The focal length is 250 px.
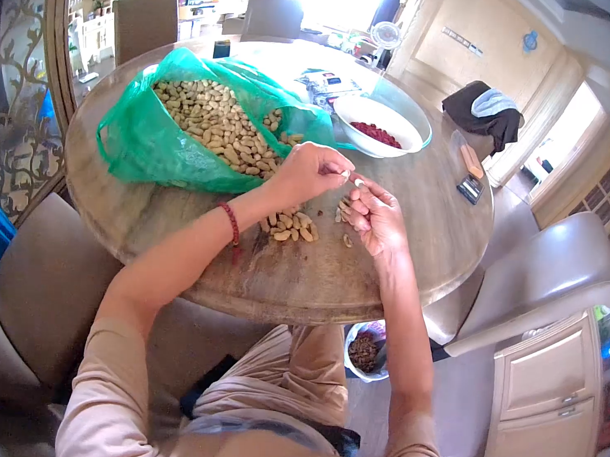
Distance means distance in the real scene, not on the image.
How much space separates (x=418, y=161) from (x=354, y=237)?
36.3 centimetres

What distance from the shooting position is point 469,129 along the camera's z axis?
1.026m

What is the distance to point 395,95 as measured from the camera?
81.0 centimetres

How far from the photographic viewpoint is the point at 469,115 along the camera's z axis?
104.9cm

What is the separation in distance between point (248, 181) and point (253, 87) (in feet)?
0.560

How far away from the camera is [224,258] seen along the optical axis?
1.068ft

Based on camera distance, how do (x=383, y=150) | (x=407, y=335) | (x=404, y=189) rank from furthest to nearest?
(x=404, y=189), (x=383, y=150), (x=407, y=335)

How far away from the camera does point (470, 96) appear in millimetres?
1064

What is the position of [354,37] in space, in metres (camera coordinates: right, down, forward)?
(0.551, -2.189, 2.247)

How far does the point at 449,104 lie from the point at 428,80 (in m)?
0.859

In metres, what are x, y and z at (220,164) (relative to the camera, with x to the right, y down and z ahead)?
(-0.116, -0.088, 0.329)

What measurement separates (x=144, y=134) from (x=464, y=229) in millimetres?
640

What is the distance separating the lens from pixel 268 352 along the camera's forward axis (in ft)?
1.638

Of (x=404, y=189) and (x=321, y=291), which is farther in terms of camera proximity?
(x=404, y=189)

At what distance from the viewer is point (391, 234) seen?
30.8cm

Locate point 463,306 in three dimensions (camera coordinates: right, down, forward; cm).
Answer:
(56.7, 27.6, 74.6)

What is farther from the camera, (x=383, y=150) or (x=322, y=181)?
(x=383, y=150)

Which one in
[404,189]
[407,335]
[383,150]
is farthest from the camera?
[404,189]

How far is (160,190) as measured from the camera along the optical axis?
1.187 ft

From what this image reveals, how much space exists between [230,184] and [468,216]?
0.541 metres

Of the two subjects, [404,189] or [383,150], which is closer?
[383,150]

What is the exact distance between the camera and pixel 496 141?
0.945 meters

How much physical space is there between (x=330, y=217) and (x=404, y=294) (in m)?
0.170
